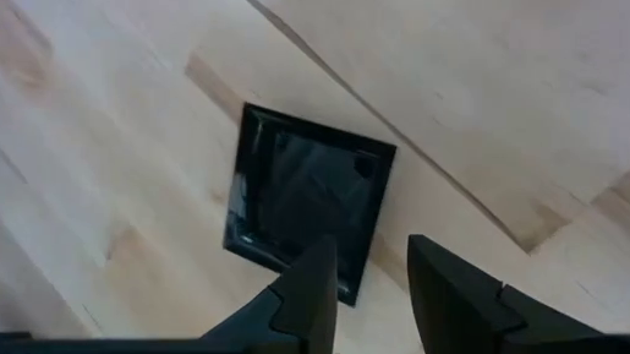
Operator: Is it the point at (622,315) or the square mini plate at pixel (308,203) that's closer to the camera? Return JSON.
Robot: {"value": "point at (622,315)"}
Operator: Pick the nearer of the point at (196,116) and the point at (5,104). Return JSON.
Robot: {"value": "point at (196,116)"}
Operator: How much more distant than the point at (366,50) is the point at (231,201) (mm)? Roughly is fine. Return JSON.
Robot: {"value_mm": 26}
